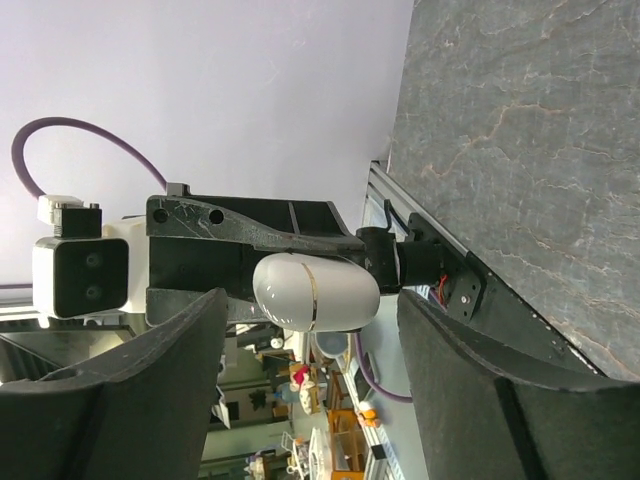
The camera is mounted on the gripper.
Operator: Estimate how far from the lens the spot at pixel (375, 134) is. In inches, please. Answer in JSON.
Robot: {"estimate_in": 30.5}
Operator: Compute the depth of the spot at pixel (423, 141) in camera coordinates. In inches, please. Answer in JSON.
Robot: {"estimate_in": 23.3}
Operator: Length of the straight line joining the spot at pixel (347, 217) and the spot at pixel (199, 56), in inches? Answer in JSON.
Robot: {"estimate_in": 16.5}
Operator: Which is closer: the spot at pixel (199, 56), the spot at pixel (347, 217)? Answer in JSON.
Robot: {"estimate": "spot at pixel (199, 56)"}
